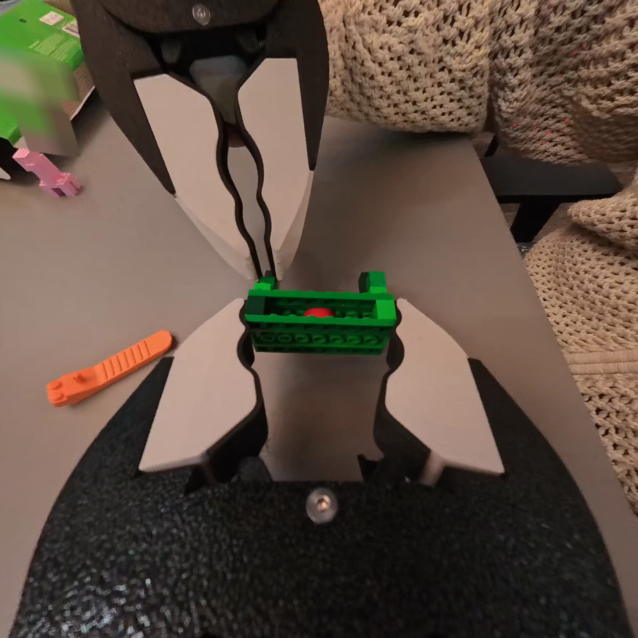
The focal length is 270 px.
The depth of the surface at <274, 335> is 12.2 cm.
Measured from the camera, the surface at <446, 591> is 4.0 cm away.
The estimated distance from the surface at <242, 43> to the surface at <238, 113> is 2.4 cm.
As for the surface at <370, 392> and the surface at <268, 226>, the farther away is the surface at <370, 392>.
